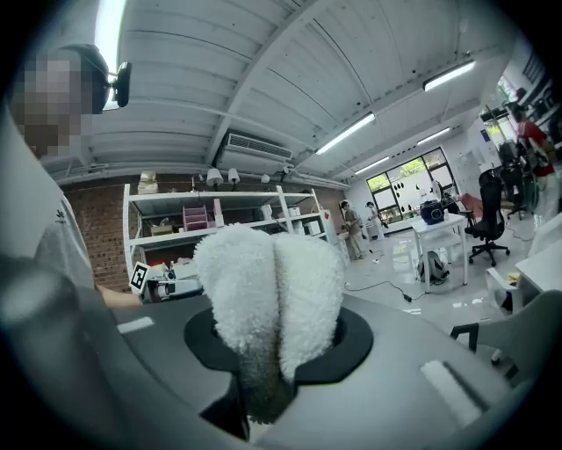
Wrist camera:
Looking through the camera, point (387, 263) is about 232.8 cm away.
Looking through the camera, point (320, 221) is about 277.4 cm away.
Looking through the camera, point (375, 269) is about 231.1 cm away.
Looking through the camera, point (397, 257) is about 234.5 cm away.
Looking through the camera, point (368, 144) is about 299.0 cm away.
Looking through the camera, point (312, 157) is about 324.4 cm away.
